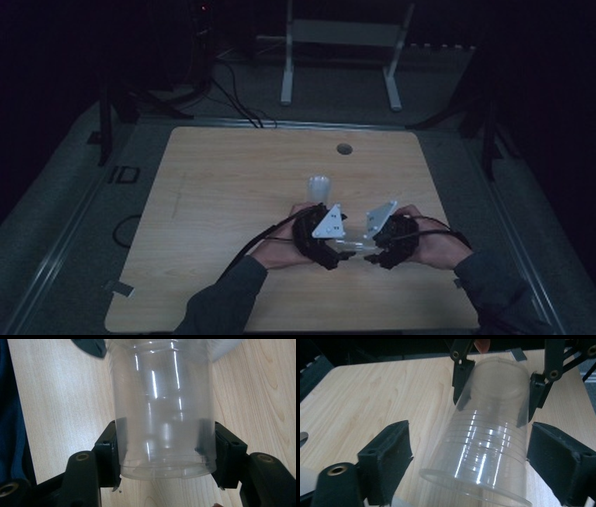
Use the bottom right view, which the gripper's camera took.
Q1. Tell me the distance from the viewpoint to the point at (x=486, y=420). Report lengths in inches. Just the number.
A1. 3.8

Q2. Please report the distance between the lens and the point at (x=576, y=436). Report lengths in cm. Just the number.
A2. 22.0

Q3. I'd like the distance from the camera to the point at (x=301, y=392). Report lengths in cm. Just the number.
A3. 171.9

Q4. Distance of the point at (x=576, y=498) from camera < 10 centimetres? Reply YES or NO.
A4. YES

